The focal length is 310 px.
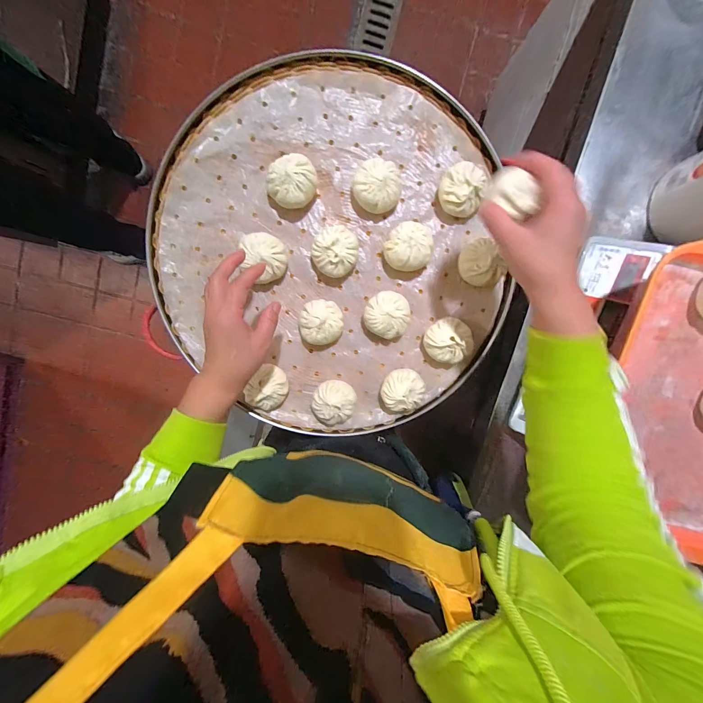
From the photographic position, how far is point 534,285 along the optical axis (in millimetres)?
300

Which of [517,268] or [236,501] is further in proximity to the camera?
[517,268]

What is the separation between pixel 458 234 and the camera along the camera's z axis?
0.460m

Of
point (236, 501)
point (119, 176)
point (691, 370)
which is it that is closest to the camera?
point (236, 501)

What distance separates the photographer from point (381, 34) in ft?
3.577

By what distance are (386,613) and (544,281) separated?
30.6 cm

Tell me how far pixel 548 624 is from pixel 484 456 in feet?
1.358

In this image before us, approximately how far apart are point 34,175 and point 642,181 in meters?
1.450

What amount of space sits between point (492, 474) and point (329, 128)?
2.022 feet

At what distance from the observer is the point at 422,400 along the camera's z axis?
0.490 m

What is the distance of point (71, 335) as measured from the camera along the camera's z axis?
4.126ft

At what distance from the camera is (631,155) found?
1.564 feet

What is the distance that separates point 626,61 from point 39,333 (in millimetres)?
1878

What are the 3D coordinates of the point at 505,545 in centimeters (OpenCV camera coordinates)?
(11.4, 14.3, 22.5)

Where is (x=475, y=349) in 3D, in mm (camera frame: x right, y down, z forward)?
(195, -2, 482)

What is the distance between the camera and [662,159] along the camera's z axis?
476mm

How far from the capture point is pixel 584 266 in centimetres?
47.1

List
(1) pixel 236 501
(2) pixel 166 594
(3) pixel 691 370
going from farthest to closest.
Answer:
(3) pixel 691 370 > (1) pixel 236 501 > (2) pixel 166 594

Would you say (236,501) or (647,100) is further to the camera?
(647,100)

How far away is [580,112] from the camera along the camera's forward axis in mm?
511

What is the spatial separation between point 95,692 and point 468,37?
1.606 metres

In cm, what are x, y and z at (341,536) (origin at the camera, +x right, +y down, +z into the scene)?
(-0.7, 13.7, 22.7)

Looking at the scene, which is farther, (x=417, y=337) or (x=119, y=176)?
(x=119, y=176)
